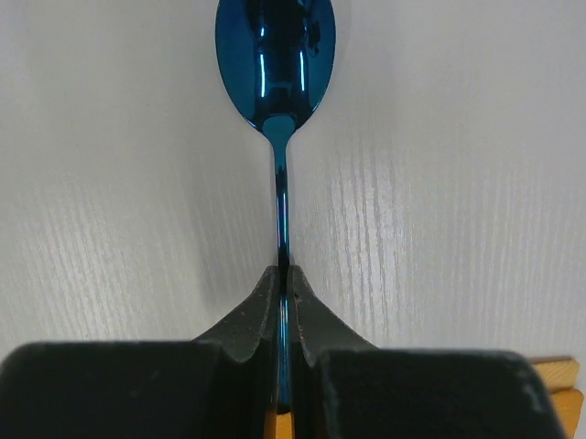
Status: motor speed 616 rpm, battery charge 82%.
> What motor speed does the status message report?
616 rpm
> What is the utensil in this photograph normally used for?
Eating or stirring food
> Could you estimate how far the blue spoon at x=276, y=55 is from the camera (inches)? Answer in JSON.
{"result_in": 4.9}
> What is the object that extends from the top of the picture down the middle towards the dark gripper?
A shiny blue spoon
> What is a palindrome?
A palindrome is a word or phrase that reads the same forwards and backwards.
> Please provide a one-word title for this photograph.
Spoon
